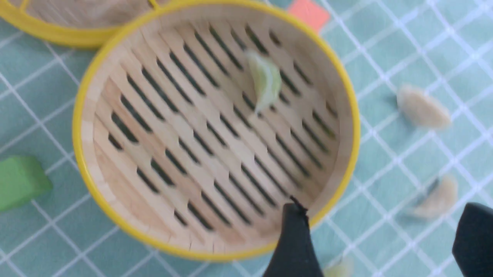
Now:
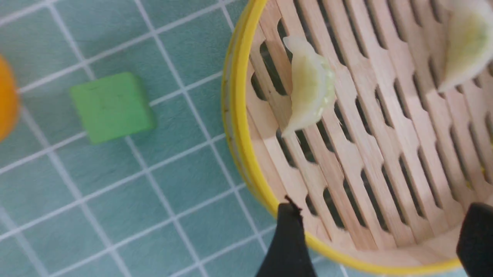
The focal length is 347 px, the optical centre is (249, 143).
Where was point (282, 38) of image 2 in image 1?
[126, 105]
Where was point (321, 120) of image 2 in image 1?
[171, 155]
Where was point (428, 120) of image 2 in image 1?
[255, 135]
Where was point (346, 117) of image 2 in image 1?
[190, 148]
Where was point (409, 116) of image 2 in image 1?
[239, 136]
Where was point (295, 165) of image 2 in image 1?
[158, 191]
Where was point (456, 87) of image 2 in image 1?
[271, 107]
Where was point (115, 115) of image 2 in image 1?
[7, 187]
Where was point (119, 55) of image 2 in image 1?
[14, 142]
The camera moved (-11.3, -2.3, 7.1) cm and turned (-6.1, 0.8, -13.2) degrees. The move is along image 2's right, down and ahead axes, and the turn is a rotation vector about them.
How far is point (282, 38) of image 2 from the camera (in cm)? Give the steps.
Same point in image 1: (126, 105)
Lens distortion: small
Without the rotation = (126, 105) rotated by (6.1, -0.8, 13.2) degrees = (134, 38)
Shift in x = 134 - 282 = -148 px
Pixels from centre = 134 - 249 = -115 px
Depth = (focal length × move right - pixels from centre × move ahead) / shift = (347 × (-11.3) - (-115) × 7.1) / (-148) = (-3921.1 - (-816.5)) / (-148) = -3104.6 / (-148) = 21.0 cm
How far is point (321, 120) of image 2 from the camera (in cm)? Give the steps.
Same point in image 1: (171, 155)
Lens distortion: small
Without the rotation = (171, 155) rotated by (6.1, -0.8, 13.2) degrees = (169, 99)
Shift in x = 169 - 321 = -152 px
Pixels from centre = 169 - 249 = -80 px
Depth = (focal length × move right - pixels from centre × move ahead) / shift = (347 × (-11.3) - (-80) × 7.1) / (-152) = (-3921.1 - (-568)) / (-152) = -3353.1 / (-152) = 22.1 cm
